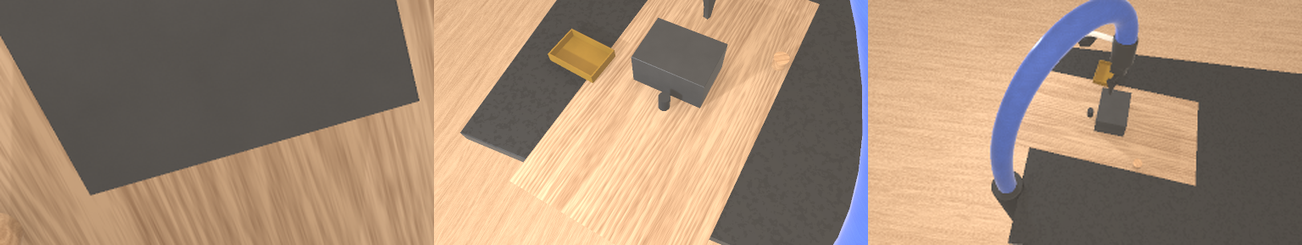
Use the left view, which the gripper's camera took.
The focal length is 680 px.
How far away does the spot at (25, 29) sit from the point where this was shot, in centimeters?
About 23.2 cm from the camera.
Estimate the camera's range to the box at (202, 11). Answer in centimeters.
23.0 cm.
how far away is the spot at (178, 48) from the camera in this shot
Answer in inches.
9.4 in from the camera.
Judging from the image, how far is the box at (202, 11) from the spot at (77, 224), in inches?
Estimated: 7.3 in.
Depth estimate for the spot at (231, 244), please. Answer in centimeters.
I'd say 38.2 cm.
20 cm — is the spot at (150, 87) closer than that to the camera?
no
